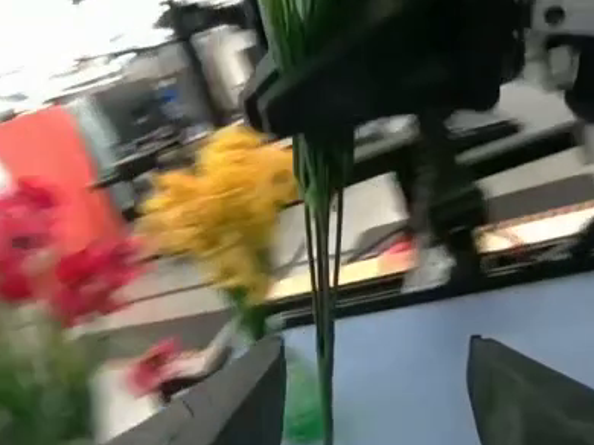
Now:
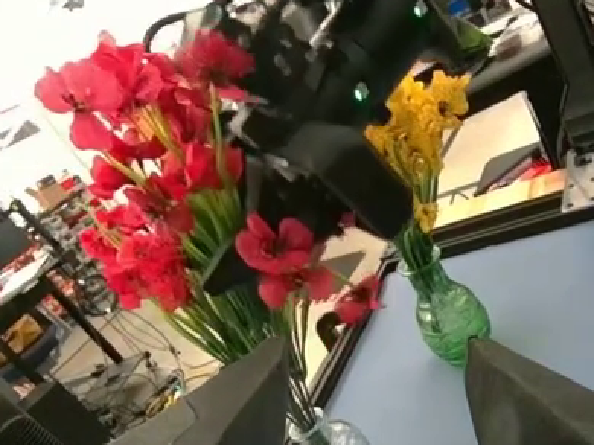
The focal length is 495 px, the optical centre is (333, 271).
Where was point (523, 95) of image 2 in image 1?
[393, 175]
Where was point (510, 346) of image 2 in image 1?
[345, 423]
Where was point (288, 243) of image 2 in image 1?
moved
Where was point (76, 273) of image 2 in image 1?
out of view
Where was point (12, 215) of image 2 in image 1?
out of view
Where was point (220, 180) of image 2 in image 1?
moved
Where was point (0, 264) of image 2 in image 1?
out of view
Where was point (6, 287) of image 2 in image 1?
out of view
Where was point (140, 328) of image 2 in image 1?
out of view
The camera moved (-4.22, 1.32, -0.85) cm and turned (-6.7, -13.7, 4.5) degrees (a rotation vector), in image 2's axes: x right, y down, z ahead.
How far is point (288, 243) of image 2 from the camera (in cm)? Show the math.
Match in image 1: it moved, so can't triangulate
Depth by eye ≈ 24.9 cm
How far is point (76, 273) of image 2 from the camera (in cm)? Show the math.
Match in image 1: out of view, so can't triangulate
Depth by eye ≈ 342.6 cm
